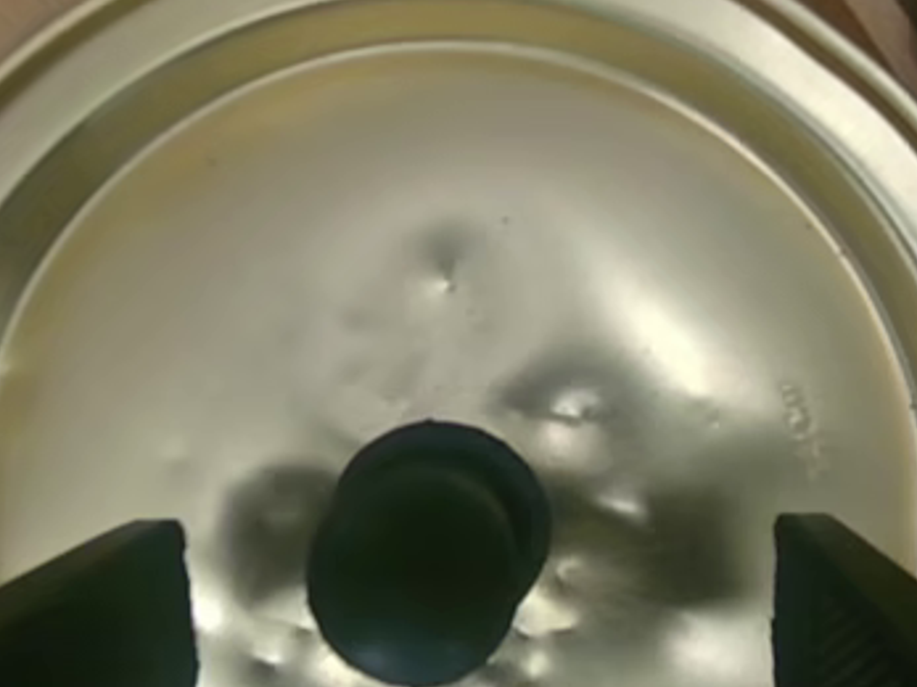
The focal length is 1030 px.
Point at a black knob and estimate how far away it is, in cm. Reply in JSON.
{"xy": [424, 553], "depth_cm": 10.9}
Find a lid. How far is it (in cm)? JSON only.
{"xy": [598, 276], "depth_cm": 13.9}
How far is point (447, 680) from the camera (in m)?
0.110
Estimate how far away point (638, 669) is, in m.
0.136
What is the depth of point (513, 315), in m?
0.137
